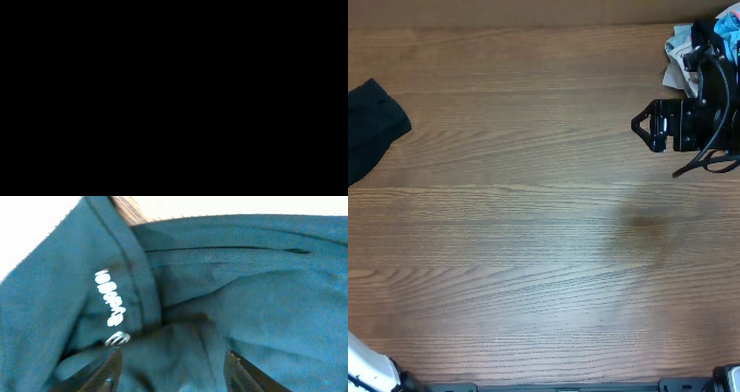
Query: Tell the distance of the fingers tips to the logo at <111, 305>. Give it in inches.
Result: 3.1 inches
